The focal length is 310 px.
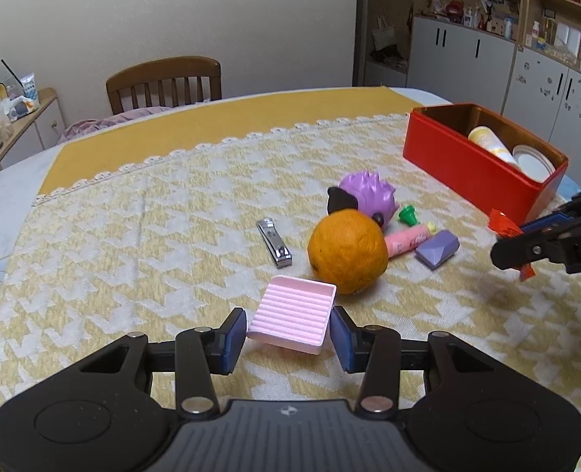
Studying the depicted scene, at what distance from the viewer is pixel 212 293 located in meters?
0.210

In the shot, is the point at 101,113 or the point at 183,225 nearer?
the point at 183,225

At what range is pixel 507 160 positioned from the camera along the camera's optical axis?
27.1cm

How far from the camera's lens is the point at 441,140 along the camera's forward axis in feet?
0.985

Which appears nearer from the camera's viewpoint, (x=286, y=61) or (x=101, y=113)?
(x=101, y=113)

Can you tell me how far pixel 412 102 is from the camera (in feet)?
1.788

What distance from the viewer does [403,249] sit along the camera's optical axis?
23.0 centimetres

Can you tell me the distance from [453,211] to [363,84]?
10.400ft

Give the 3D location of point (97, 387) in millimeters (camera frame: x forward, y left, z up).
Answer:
(57, 47, -37)

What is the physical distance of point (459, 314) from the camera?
0.193 meters

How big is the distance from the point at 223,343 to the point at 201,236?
0.162 m

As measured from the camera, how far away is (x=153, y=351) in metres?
0.087

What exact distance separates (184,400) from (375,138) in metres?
0.409

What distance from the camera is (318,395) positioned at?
0.513 feet

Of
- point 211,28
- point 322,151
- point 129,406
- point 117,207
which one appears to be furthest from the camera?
point 211,28

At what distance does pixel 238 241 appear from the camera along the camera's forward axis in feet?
0.820

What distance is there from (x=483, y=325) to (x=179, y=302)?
0.220 meters

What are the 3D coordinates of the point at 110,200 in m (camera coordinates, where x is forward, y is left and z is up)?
(0.294, 0.197, 0.040)

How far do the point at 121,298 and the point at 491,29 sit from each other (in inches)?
105.06

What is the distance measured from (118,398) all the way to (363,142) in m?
0.398

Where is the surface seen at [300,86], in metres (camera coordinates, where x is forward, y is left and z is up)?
(1.263, -0.044, 0.672)

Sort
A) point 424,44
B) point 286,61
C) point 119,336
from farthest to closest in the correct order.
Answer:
1. point 424,44
2. point 286,61
3. point 119,336

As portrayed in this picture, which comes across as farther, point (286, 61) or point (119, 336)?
point (286, 61)
